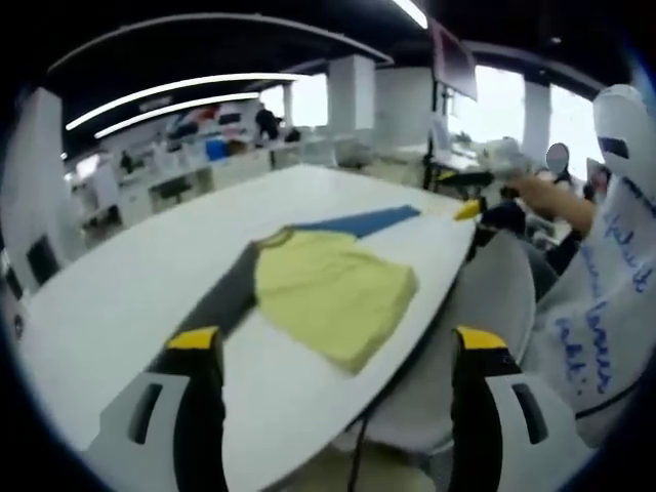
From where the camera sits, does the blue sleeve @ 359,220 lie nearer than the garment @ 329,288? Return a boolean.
False
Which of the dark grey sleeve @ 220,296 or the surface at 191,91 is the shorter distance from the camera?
The dark grey sleeve @ 220,296.
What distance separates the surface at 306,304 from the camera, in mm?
397 mm.
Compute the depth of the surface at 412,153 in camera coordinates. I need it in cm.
234.1 cm.
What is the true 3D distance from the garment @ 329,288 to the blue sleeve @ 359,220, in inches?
12.4 in.
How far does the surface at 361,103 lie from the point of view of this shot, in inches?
155.9 in.
